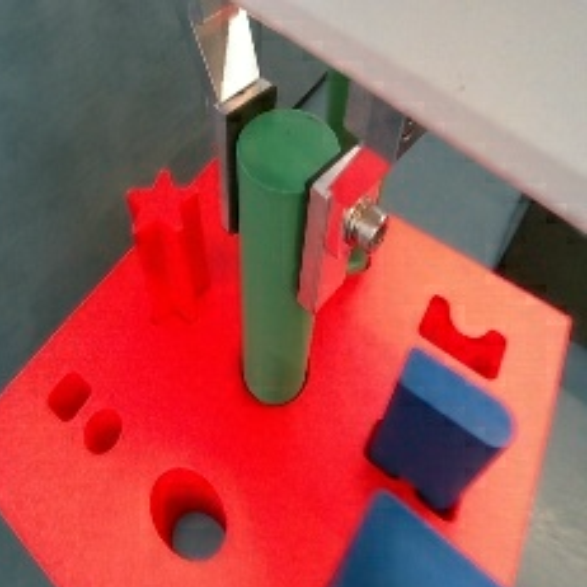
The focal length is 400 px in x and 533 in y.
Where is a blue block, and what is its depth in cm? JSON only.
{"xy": [445, 420], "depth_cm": 13.9}
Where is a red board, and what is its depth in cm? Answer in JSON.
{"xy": [115, 357], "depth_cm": 21.2}
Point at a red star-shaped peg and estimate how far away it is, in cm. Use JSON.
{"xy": [171, 237], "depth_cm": 18.5}
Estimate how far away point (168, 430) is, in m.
0.19
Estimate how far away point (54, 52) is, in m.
0.26
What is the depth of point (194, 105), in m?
0.32
